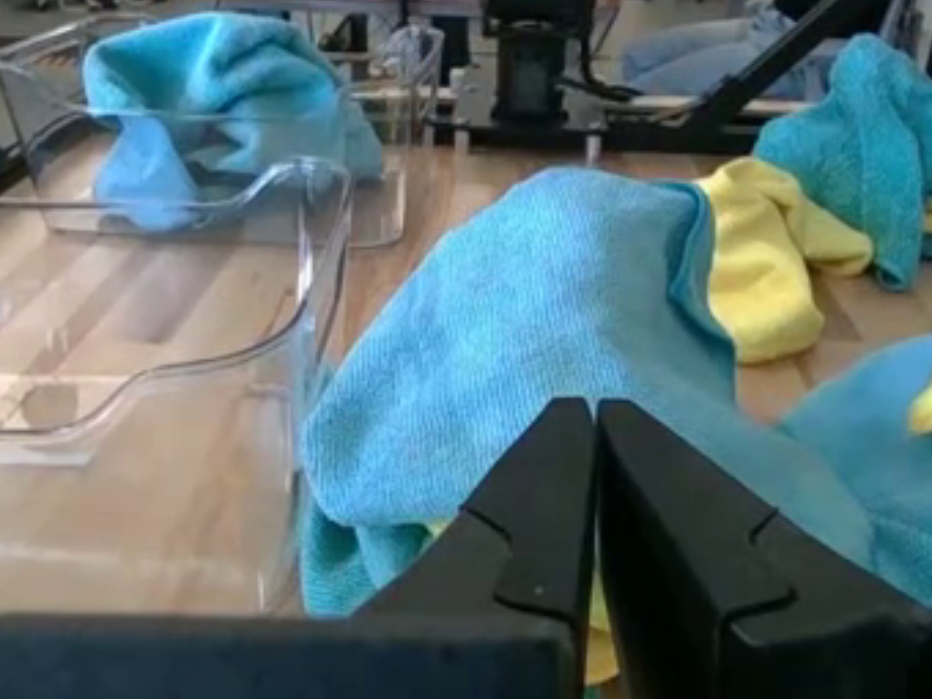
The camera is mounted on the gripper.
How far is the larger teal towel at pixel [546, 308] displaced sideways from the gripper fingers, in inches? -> Left by 0.1 inches.
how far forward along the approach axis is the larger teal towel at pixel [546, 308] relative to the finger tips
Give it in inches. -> 6.5 inches.
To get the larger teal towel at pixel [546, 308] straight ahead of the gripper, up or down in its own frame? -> Down.
